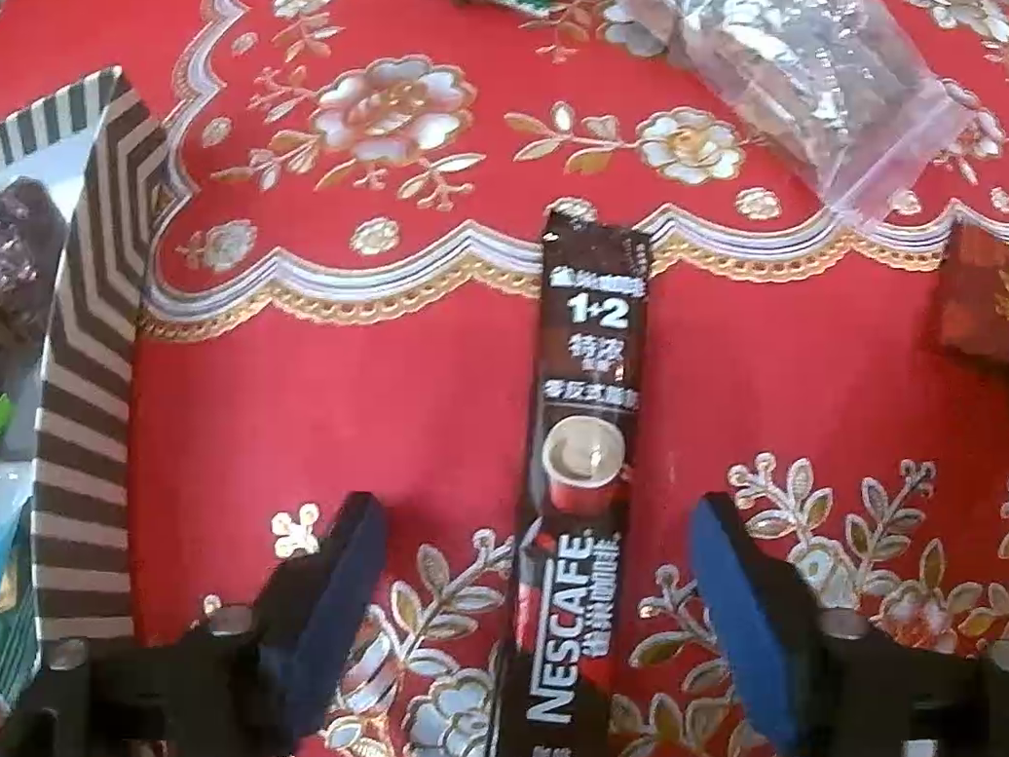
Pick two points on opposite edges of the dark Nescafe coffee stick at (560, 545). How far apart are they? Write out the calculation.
Physical size ~ 2.0 cm
Opposite edges: (519, 541), (622, 553)
Apparent size = sqrt((622 - 519)**2 + (553 - 541)**2) = 104 px
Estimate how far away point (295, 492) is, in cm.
12.6
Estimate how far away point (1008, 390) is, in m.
0.132
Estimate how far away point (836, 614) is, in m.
0.075
